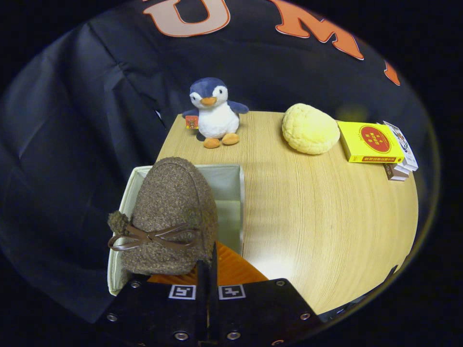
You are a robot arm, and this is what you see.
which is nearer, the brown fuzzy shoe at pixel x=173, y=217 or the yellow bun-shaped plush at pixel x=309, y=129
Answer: the brown fuzzy shoe
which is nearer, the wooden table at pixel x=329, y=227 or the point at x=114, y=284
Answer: the point at x=114, y=284
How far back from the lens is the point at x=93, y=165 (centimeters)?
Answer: approximately 51.7 cm
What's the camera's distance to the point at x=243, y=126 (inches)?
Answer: approximately 21.3 in
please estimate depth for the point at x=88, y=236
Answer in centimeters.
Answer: approximately 41.2 cm
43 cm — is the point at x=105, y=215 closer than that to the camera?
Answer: no
